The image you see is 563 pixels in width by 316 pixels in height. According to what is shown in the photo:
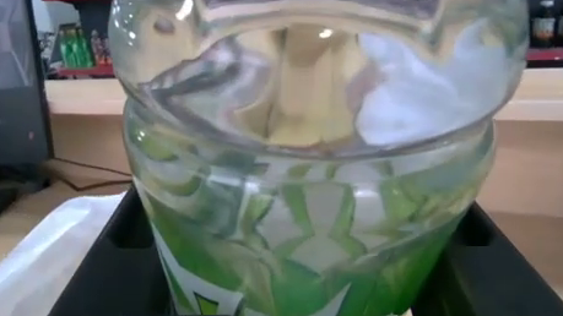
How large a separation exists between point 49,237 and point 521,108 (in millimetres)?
406

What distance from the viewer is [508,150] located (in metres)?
0.49

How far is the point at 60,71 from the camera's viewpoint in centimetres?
197.5

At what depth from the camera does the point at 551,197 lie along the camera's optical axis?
0.50 metres

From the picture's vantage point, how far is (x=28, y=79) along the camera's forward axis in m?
0.50

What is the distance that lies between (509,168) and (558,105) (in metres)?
0.15

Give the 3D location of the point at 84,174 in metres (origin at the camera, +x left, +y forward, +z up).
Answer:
(0.345, 0.681, -0.029)

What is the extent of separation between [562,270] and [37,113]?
0.64 metres

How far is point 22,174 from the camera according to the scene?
67.3 centimetres

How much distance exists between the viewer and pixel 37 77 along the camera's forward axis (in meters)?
0.51

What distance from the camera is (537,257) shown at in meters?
0.44

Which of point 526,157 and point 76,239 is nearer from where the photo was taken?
point 76,239

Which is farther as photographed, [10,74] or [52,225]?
[10,74]

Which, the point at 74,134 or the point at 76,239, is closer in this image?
the point at 76,239

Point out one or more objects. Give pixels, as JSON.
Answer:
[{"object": "bottle", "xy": [315, 168]}]

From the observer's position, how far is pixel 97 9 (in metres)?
2.00

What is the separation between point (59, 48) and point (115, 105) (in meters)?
1.80

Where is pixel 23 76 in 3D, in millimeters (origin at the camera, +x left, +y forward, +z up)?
(339, 503, 107)
